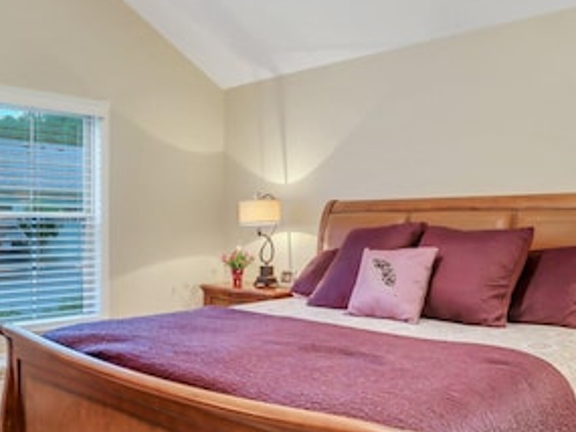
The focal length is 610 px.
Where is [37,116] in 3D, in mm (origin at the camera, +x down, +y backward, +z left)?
(-675, -4117, 1700)

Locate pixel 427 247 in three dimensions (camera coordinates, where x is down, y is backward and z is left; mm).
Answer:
(166, -3230, -724)

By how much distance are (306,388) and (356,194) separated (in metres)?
2.65

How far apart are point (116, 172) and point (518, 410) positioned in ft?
11.2

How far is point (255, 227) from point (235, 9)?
167 cm

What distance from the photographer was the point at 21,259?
13.3 feet

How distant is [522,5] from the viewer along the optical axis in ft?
11.4

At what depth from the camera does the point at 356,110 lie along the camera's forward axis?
432 cm

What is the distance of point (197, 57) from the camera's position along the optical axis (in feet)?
16.3

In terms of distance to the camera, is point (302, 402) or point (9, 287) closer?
point (302, 402)

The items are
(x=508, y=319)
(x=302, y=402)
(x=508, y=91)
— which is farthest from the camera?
(x=508, y=91)

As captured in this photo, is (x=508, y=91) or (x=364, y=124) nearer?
(x=508, y=91)

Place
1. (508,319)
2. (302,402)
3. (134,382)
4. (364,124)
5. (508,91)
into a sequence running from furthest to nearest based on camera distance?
(364,124)
(508,91)
(508,319)
(134,382)
(302,402)

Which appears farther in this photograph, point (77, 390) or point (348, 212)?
point (348, 212)

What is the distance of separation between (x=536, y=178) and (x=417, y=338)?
4.80 feet

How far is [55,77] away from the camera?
4126 mm

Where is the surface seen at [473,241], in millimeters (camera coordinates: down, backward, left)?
(130, -3124, -933)

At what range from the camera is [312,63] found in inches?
179

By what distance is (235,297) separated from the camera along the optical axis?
4.36 metres

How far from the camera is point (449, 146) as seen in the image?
12.6 feet

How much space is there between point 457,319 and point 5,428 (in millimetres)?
2131

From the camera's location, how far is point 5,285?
398 centimetres

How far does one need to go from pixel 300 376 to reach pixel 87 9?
3425mm
